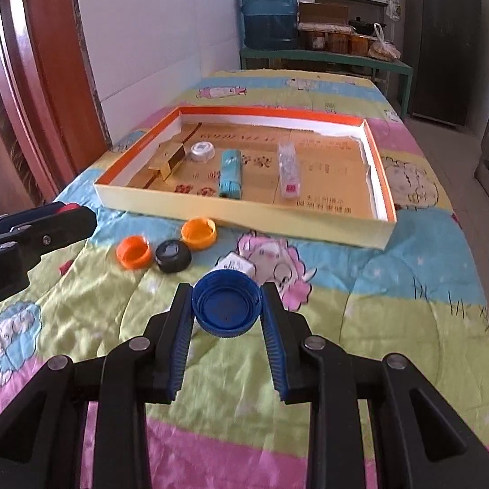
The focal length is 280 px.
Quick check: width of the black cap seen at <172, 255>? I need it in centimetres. 2.9 cm.
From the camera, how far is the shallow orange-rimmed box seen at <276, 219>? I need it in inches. 9.0 in.
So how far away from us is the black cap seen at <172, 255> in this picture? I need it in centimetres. 22.0 cm.
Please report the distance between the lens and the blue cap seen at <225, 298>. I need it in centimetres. 11.8 cm.
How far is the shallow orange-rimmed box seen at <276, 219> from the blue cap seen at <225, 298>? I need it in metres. 0.123 m.
